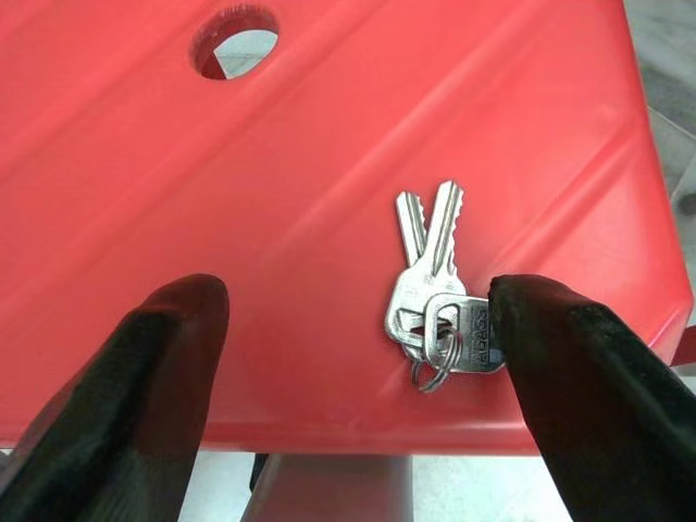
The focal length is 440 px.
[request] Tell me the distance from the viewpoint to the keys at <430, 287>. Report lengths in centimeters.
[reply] Somewhere near 10.5 cm.
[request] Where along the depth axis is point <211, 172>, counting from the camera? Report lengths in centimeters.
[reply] Somewhere near 12.4 cm.
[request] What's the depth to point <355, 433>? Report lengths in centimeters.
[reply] Roughly 10.5 cm from the viewpoint.
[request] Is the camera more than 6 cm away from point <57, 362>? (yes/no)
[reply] yes
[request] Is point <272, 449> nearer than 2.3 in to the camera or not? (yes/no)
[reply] no
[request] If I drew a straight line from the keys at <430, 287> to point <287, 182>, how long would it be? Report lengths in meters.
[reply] Somewhere around 0.048 m.
